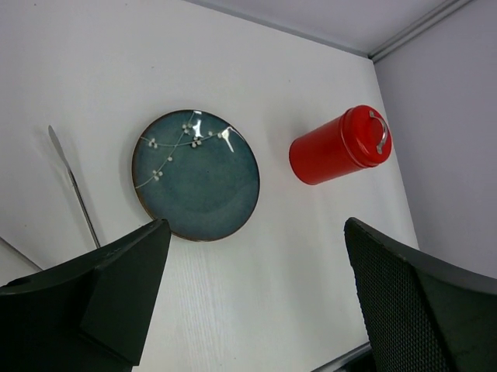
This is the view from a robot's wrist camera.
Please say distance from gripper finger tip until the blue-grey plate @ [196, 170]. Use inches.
About 14.0 in.
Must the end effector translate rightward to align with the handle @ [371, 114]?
Yep.
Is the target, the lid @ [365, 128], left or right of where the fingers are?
Right.
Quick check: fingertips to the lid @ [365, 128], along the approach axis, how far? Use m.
About 0.316 m.
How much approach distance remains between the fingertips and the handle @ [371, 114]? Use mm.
About 347 mm.
